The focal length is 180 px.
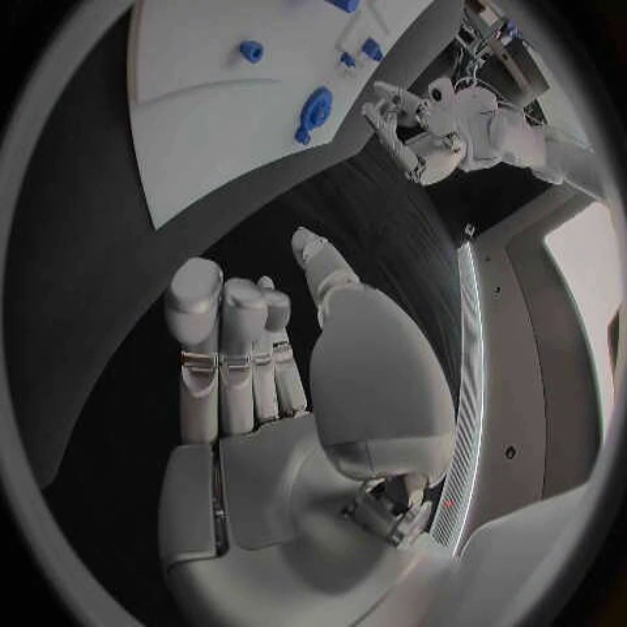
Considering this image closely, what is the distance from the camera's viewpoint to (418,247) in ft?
4.663

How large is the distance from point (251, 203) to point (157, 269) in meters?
0.193

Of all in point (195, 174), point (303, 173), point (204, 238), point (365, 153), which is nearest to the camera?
point (195, 174)

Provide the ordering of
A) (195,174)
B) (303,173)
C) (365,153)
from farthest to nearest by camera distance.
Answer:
(365,153), (303,173), (195,174)

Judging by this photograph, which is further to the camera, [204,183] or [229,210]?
[229,210]

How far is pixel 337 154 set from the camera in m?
0.476

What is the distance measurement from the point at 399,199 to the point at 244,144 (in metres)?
1.799

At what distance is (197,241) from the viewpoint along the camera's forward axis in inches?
9.16

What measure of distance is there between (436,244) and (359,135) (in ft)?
6.000

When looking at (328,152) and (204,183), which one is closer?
(204,183)

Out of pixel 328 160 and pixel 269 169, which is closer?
pixel 269 169

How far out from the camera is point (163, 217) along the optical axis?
5.41 inches

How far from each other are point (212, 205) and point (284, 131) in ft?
0.436

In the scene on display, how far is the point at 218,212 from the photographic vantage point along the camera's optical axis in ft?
0.765

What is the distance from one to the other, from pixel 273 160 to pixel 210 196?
10.9 cm

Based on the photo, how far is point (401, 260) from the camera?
121.6 centimetres

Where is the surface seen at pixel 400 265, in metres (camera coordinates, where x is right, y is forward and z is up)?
(0.686, 1.193, 0.283)

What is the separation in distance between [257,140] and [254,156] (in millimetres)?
21

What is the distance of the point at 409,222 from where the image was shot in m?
1.451

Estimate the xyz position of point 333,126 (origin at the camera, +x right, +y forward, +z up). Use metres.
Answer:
(0.053, 0.289, 0.316)

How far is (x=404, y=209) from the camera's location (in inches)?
57.82

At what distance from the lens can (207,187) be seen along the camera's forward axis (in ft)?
0.543

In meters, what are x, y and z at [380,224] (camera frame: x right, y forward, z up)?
(0.545, 1.199, 0.539)
